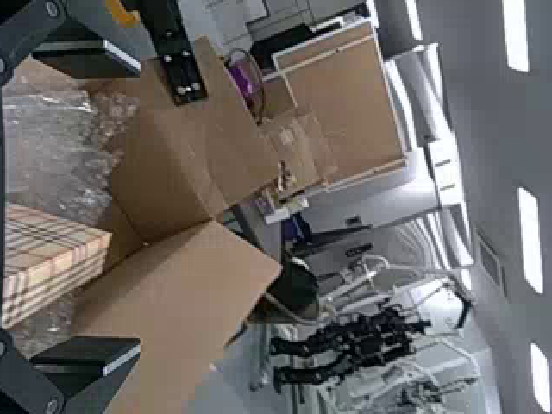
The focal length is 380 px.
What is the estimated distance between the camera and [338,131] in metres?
3.449

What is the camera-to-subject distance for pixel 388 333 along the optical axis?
113.65 inches

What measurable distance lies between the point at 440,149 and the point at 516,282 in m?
1.817

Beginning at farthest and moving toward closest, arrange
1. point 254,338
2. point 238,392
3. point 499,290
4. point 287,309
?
point 499,290
point 254,338
point 238,392
point 287,309

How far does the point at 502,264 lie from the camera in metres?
4.330

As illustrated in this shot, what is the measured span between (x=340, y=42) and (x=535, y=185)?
214.7 cm

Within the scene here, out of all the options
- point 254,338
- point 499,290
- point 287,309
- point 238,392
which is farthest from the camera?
point 499,290

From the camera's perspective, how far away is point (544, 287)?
3501 mm

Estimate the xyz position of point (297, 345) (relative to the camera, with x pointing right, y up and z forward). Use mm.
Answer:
(183, -1133, 3051)

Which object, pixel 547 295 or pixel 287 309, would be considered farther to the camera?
pixel 547 295

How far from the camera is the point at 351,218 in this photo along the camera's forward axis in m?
5.158

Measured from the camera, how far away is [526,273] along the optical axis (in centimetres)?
372.9

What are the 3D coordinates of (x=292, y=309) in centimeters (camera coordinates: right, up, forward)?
(8.7, -51.6, 188.4)

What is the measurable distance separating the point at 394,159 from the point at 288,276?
2153 millimetres

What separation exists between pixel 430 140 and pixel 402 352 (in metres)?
2.575

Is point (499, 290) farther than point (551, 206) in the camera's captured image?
Yes

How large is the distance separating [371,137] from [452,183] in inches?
65.64

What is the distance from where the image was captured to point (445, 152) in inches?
171.04

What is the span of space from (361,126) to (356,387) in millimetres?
3143

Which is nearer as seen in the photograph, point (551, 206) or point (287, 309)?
point (287, 309)

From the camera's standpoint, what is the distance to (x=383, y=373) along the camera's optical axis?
14.477ft

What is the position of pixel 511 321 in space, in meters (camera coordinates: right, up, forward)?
(3.105, -1.521, 4.608)

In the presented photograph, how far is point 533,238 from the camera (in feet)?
11.096
